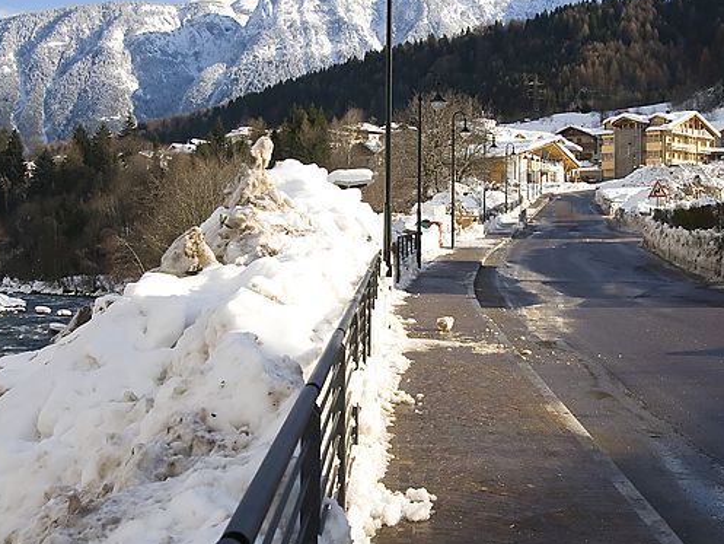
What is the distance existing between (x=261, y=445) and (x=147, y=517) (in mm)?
950

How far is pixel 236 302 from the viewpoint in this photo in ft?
26.5

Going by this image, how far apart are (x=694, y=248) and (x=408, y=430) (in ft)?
72.3

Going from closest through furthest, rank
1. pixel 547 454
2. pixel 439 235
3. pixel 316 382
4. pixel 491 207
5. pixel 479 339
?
pixel 316 382
pixel 547 454
pixel 479 339
pixel 439 235
pixel 491 207

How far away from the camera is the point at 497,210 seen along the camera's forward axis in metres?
65.7

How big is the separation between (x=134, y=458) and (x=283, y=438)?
11.6 ft

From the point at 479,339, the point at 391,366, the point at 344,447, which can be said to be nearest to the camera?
the point at 344,447

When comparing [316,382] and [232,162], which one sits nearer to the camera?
[316,382]

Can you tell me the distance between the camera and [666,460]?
7387 millimetres

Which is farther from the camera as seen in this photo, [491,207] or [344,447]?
[491,207]

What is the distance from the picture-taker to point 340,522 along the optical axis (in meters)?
4.44

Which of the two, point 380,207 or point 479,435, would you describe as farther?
point 380,207

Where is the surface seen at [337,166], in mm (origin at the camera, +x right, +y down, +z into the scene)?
(-2146, -9031, 75859)

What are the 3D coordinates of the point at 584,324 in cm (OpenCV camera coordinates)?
(402, 94, 1604)

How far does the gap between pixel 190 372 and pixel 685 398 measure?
5.40m

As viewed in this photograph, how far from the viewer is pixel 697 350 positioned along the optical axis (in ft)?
41.9

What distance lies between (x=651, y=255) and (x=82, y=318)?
25092 mm

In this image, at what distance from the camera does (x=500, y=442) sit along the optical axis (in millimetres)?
7281

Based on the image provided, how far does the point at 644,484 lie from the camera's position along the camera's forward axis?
669 centimetres

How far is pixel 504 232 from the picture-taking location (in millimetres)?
50703

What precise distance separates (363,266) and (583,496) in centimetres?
887

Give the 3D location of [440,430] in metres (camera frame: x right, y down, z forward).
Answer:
(0.68, 1.37, 7.65)

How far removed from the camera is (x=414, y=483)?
20.1ft
